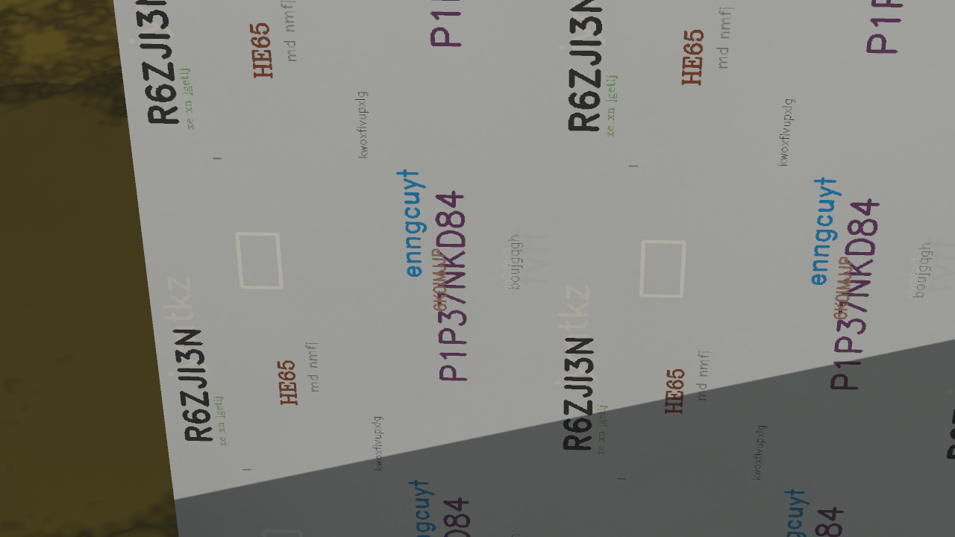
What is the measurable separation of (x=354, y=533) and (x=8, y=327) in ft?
0.891

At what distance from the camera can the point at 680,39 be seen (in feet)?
0.950

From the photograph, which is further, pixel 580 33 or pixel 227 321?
pixel 227 321

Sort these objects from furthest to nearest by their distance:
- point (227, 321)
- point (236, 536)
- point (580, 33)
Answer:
point (236, 536), point (227, 321), point (580, 33)

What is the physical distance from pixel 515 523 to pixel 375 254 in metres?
0.053

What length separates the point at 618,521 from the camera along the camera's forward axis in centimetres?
34.0

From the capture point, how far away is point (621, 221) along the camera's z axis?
30.7 cm

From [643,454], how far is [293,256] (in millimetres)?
60

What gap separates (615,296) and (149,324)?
0.978ft

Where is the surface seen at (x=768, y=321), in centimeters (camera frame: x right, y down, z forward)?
(4.1, 0.7, 31.6)

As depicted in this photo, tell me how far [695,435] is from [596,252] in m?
0.036

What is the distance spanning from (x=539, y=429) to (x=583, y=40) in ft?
0.217

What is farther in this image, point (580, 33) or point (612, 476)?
point (612, 476)

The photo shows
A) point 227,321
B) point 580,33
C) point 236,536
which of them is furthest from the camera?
point 236,536

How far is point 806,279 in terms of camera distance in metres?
0.311

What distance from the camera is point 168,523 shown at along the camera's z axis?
53.2 centimetres

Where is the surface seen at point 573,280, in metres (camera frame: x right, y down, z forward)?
(0.013, 0.002, 0.313)

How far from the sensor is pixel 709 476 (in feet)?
1.095

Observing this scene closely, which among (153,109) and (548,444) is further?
(548,444)

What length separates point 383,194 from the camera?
306mm

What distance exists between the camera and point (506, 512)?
340 millimetres

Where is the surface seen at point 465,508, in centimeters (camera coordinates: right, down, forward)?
(-0.2, 3.6, 34.0)

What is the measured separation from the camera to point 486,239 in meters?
0.310
